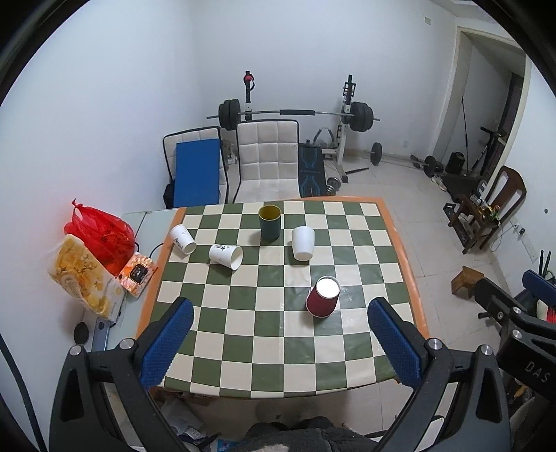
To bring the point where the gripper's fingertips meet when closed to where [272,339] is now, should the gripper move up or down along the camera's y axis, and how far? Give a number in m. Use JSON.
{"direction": "down", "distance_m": 0.234}

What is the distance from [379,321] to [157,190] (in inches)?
54.63

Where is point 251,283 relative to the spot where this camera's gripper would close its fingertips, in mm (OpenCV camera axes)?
(-82, 106, 480)

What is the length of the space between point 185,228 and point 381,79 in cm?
249.4

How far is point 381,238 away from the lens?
2.340ft

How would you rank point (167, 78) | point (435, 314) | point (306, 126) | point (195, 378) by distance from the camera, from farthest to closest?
point (306, 126), point (435, 314), point (167, 78), point (195, 378)

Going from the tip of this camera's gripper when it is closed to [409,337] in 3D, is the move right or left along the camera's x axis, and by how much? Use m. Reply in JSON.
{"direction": "right", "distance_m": 0.055}

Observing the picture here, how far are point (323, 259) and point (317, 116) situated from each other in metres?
2.06

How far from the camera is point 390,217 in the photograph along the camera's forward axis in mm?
780

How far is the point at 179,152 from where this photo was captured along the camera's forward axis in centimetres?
117.9

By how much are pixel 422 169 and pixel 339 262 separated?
2.78 metres

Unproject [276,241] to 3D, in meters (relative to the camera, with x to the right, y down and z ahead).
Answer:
(-0.010, 0.018, 0.714)

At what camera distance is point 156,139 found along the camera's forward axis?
1.08 meters

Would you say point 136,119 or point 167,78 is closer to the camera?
point 136,119

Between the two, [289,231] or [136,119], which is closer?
[289,231]

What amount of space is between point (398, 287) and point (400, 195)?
1.84m

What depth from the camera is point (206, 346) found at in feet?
1.59

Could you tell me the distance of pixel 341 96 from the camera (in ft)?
6.31

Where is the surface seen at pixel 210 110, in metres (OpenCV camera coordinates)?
(-0.752, -1.384, 1.968)

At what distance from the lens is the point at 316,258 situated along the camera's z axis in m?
0.67

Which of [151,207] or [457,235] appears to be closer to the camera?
[151,207]

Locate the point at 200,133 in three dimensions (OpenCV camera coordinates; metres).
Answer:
(-0.498, -0.646, 1.175)

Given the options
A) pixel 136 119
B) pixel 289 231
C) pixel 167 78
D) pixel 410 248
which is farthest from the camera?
pixel 410 248

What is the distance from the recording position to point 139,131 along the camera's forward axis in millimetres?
879

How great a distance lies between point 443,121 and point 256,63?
8.153 ft

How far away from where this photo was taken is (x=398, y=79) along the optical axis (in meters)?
1.68

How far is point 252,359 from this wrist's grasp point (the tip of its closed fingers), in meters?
0.44
